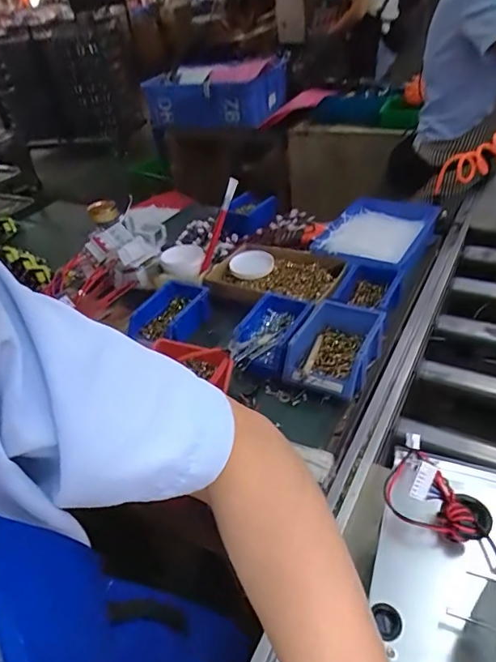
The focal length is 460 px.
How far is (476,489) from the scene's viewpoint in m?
0.454

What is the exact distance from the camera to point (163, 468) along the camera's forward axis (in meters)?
0.259

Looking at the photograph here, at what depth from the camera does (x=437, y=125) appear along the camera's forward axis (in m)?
1.272

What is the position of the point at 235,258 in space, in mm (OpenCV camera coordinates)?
(-29, -166, 1046)

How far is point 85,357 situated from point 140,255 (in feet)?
2.709

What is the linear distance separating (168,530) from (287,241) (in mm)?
701

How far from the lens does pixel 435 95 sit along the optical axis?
3.895ft

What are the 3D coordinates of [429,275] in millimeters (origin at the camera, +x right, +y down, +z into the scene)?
(424, -129, 1082)

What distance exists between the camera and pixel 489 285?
3.312 feet

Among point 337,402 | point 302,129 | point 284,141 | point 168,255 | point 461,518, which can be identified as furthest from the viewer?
point 284,141

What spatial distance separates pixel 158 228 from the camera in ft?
4.085

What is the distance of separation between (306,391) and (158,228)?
0.692 meters

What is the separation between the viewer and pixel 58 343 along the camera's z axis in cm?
24.0

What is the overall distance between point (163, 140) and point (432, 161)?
1.447 meters

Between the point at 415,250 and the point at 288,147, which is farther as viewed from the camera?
the point at 288,147

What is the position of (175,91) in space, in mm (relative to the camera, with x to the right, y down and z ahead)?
(-362, -1188, 2271)

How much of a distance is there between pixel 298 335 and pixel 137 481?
555 millimetres

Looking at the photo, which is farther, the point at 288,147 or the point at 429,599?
the point at 288,147

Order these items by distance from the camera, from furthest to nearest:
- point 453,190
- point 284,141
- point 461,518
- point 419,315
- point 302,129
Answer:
point 284,141 → point 302,129 → point 453,190 → point 419,315 → point 461,518

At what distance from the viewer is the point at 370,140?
171.5cm

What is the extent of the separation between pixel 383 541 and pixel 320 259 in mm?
685

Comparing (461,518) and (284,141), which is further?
(284,141)

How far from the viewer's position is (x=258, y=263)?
3.369 feet
